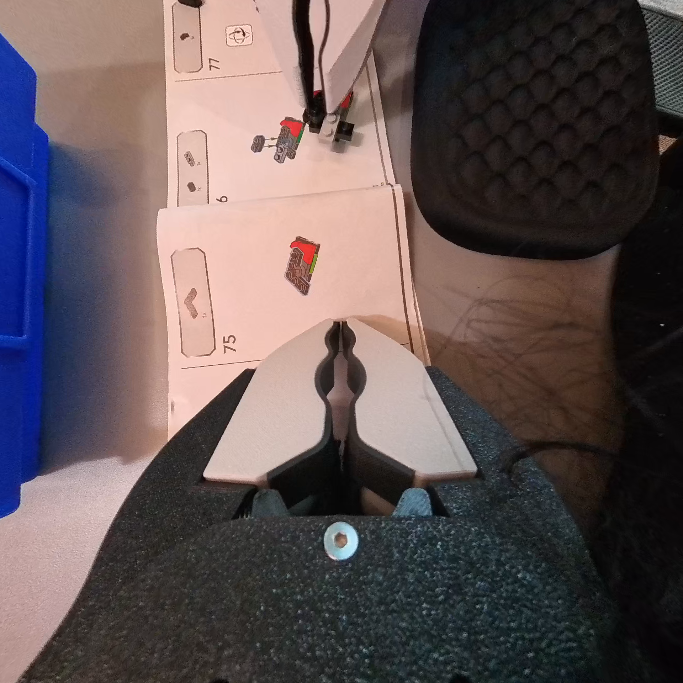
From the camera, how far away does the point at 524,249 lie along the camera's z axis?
0.149 meters

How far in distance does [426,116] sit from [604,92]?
94 millimetres

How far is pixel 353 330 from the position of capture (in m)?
0.115

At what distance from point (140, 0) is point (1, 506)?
0.289 m

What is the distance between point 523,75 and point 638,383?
0.171 meters

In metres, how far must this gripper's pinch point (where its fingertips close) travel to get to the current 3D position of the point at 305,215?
0.063

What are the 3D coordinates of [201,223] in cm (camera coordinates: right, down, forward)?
(-7.4, -6.2, 15.1)

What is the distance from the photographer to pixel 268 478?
64 mm

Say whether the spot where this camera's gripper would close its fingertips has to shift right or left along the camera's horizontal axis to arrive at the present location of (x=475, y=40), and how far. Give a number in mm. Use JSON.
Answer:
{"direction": "right", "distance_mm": 73}

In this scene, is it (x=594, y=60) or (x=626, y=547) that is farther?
(x=594, y=60)

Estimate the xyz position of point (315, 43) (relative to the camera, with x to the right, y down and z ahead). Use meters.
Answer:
(-0.014, -0.167, 0.160)

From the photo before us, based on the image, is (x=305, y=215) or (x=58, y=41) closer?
(x=305, y=215)

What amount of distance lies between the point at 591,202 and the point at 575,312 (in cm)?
5.5

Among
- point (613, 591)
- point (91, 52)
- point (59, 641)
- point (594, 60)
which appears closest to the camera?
point (59, 641)

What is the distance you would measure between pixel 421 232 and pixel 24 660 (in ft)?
0.885

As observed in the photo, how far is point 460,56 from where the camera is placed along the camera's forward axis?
15.5cm

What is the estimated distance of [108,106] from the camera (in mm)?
171

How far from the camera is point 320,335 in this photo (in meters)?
0.112

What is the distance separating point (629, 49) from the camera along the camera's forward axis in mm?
155

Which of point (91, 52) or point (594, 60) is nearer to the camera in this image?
point (594, 60)

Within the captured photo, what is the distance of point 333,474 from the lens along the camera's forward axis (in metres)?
0.135

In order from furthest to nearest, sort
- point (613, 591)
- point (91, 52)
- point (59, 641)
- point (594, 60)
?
1. point (91, 52)
2. point (594, 60)
3. point (613, 591)
4. point (59, 641)

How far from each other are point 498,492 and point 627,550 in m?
0.135

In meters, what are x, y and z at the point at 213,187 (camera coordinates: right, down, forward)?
(-0.072, -0.087, 0.162)

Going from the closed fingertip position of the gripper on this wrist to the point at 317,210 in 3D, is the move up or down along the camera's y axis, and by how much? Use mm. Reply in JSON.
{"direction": "up", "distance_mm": 62}

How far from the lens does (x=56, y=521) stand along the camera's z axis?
0.435 feet

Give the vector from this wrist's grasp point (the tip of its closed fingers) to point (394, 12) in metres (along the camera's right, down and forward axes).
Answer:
(0.034, -0.201, 0.039)
